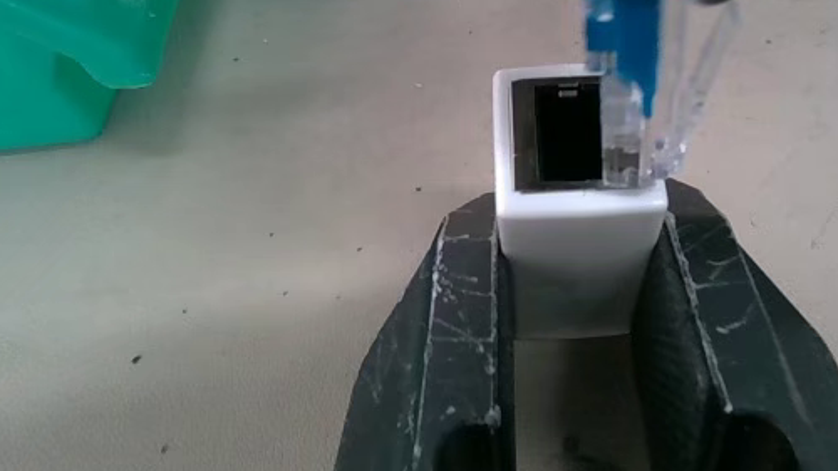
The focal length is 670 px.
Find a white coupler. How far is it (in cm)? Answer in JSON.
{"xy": [577, 207], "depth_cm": 7.3}
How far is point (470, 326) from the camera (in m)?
0.065
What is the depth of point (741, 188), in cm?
10.7
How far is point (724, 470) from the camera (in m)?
0.061
